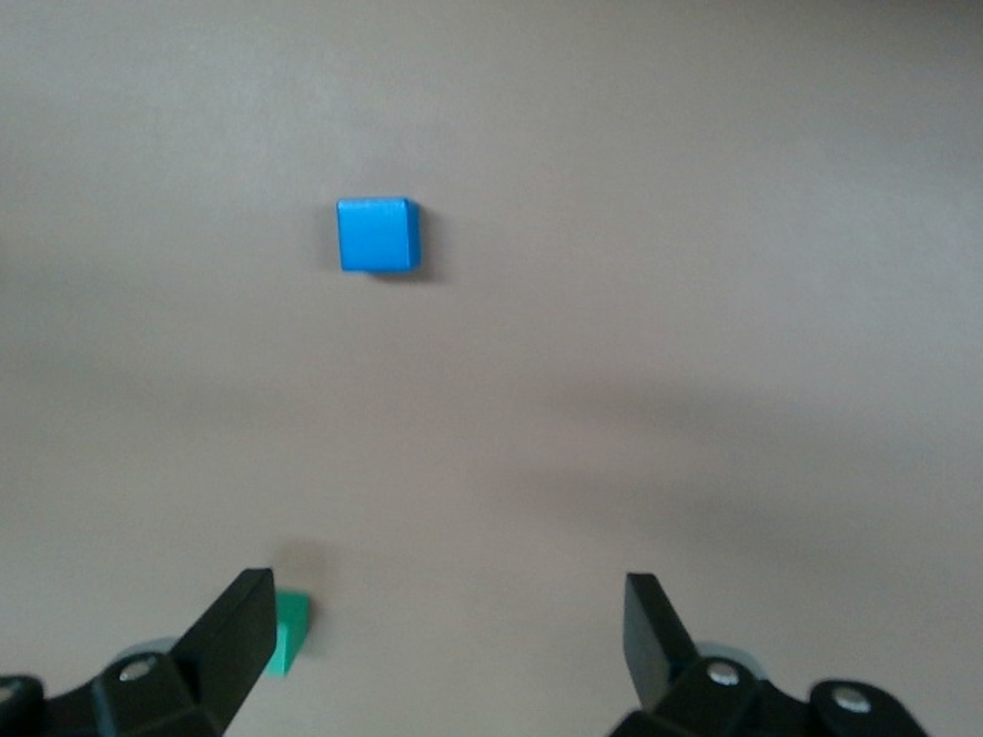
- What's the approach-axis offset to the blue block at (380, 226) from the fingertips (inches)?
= 10.5
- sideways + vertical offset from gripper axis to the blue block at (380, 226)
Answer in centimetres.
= left: 6.7, up: 13.0
